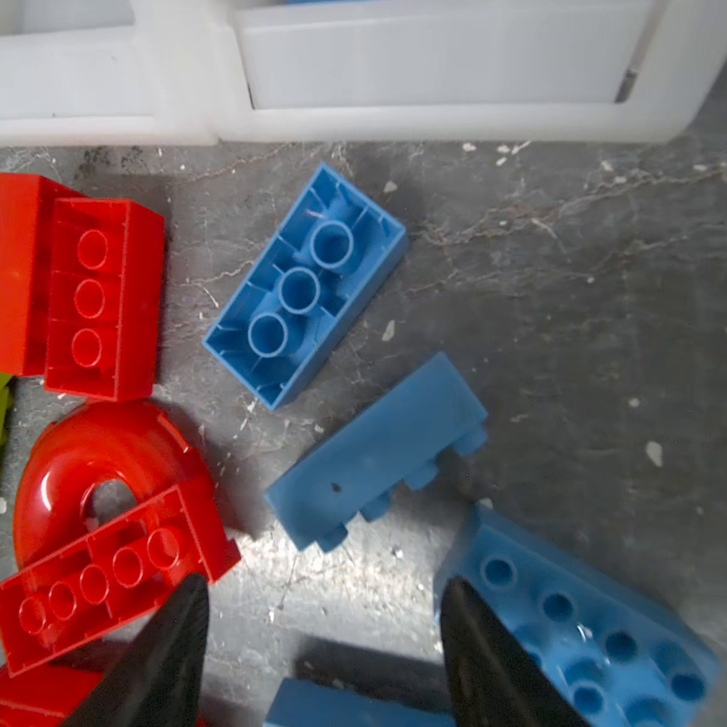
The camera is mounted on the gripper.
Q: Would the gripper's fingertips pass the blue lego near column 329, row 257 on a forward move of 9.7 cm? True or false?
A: True.
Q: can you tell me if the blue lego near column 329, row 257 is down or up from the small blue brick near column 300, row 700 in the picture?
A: Up.
